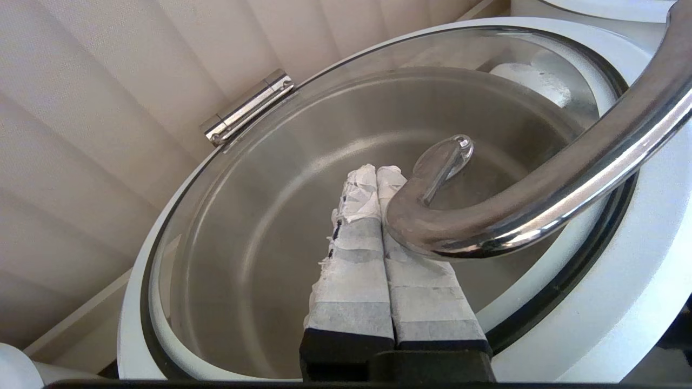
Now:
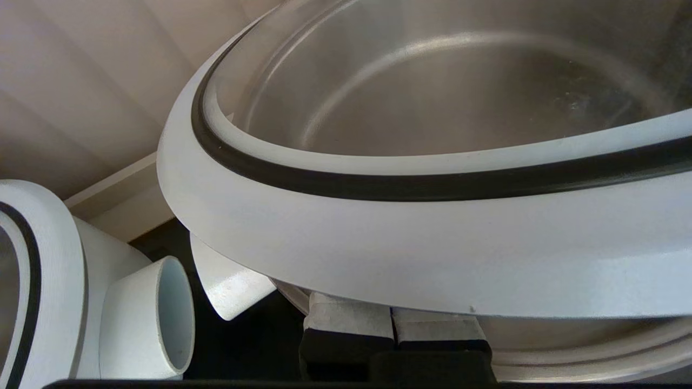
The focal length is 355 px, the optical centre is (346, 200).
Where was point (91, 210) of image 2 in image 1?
[57, 348]
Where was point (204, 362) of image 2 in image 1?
out of view
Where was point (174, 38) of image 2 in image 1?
[125, 179]
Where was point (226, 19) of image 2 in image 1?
[169, 155]
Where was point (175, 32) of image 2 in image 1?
[125, 175]
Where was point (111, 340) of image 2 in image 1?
out of view
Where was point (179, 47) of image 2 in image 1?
[130, 185]
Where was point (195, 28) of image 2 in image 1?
[143, 167]
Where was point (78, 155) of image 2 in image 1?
[44, 296]
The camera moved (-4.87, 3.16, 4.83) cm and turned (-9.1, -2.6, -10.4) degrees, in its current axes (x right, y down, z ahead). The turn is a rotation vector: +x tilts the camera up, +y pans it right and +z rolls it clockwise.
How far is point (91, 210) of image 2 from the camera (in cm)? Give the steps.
In image 1: (57, 348)
Lens distortion: small
Without the rotation = (57, 348) rotated by (9.1, 2.6, 10.4) degrees = (78, 234)
Shift in y = 234 − 210 = 24 px
Pixels from centre = 234 − 200 = 34 px
Depth = (focal length × move down − pixels from centre × move ahead) ÷ shift = (355 × 3.16 − 34 × 4.83) ÷ 24 = (1121.8 − 164.22) ÷ 24 = 957.58 ÷ 24 = 39.9 cm
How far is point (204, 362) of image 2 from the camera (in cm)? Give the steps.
In image 1: out of view, so can't triangulate
Estimated depth ≈ 28.6 cm
